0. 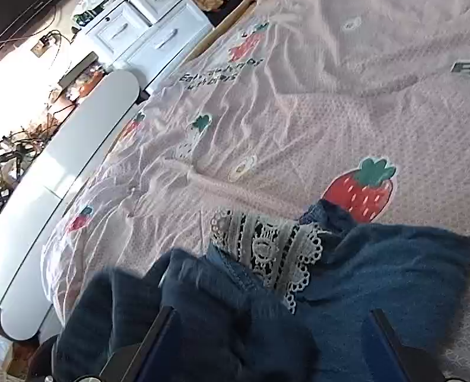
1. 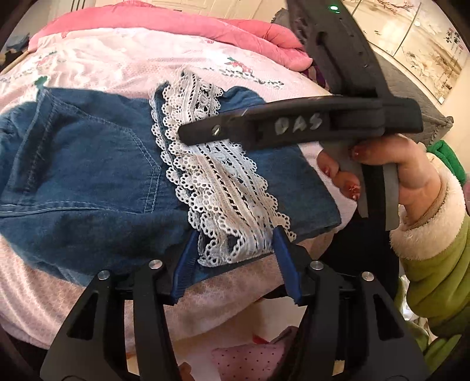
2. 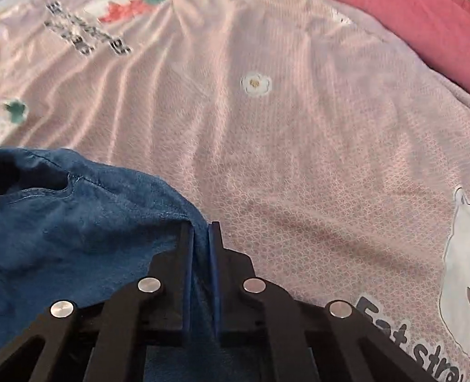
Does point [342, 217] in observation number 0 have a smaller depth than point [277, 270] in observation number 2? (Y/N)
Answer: N
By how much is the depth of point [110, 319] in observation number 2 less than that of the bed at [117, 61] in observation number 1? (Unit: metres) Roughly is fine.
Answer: 0.2
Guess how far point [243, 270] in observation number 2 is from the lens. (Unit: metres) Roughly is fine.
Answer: 0.1
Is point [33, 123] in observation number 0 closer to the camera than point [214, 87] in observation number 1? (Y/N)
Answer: N
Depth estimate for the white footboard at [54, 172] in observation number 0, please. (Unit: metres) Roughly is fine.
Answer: 1.3
